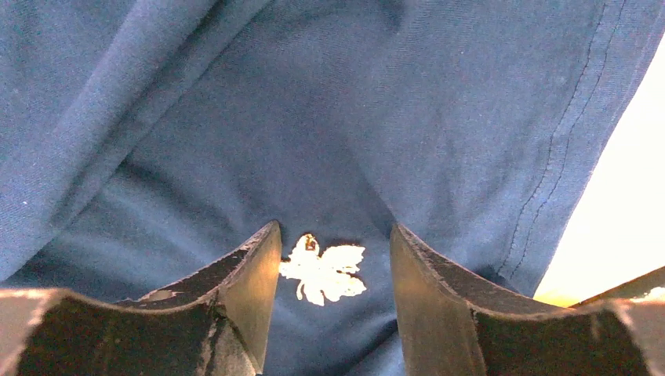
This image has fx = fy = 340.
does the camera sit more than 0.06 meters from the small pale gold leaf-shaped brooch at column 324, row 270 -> yep
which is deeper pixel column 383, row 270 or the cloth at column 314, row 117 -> pixel column 383, row 270
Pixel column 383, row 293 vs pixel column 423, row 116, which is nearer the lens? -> pixel column 423, row 116
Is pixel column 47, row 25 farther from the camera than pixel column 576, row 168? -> nope
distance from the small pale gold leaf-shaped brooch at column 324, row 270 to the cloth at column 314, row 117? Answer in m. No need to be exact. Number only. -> 0.07
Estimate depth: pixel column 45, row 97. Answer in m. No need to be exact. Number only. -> 0.11
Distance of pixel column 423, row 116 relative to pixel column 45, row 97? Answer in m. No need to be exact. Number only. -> 0.13
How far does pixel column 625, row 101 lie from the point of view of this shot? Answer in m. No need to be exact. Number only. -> 0.13
